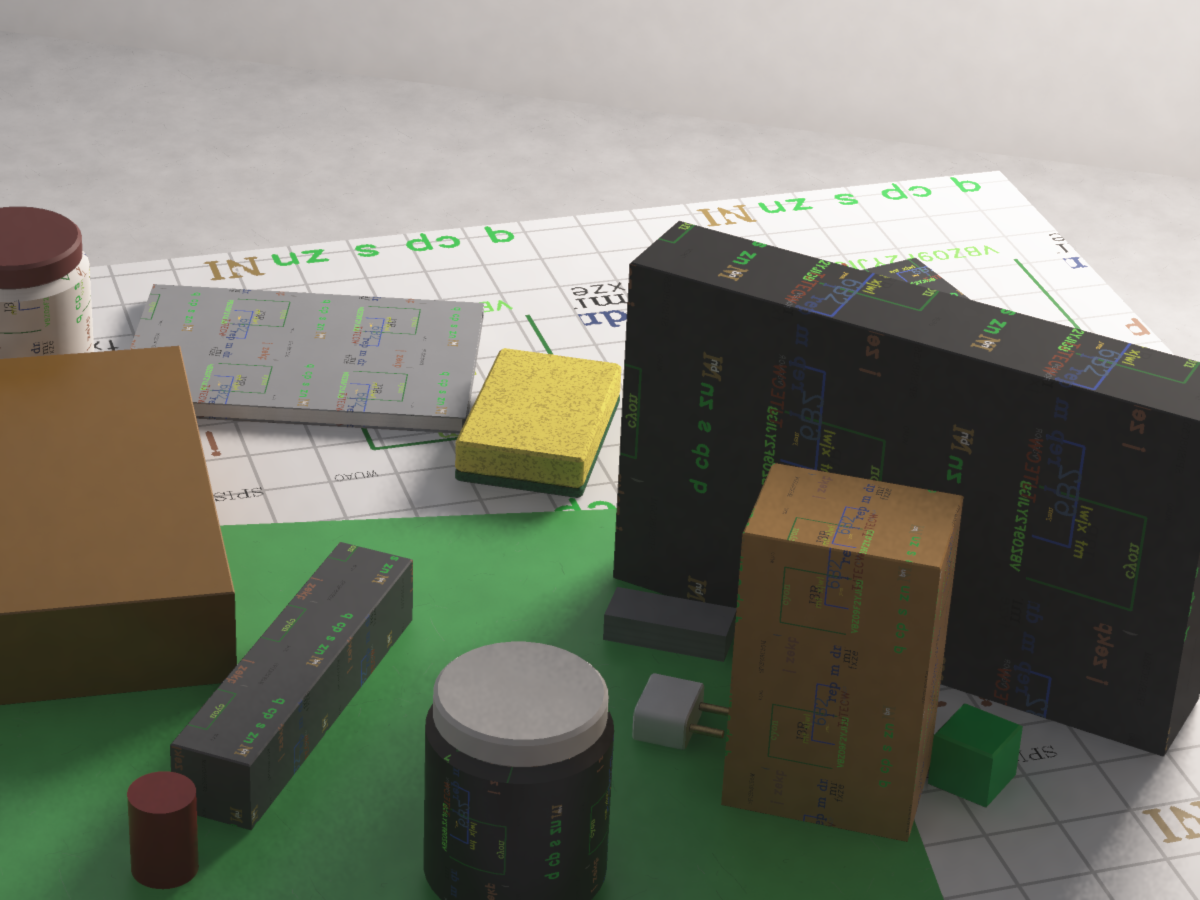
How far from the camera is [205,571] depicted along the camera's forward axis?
148.3 cm

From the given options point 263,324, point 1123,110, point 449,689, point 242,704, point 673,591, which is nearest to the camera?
point 449,689

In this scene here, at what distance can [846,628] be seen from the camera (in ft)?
4.454

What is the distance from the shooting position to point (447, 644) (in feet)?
5.029

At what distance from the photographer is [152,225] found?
3.776 metres

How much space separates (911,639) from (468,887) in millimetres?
229

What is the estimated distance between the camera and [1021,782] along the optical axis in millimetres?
1454

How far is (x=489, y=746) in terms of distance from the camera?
1.293 metres

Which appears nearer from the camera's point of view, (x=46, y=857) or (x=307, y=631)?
(x=46, y=857)

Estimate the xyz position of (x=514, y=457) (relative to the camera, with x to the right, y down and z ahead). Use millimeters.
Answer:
(-48, 4, 1653)

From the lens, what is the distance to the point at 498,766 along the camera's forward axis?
1.299m

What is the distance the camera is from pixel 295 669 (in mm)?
1442

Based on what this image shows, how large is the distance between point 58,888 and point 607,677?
308 millimetres

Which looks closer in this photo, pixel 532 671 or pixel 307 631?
pixel 532 671

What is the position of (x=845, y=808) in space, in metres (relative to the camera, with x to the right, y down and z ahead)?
(0.116, 0.170, 1.409)

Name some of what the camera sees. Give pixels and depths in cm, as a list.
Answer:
- block (975,755): 142.4 cm
- box (839,649): 136.4 cm

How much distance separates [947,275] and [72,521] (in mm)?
645

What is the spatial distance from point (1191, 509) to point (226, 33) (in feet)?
9.772
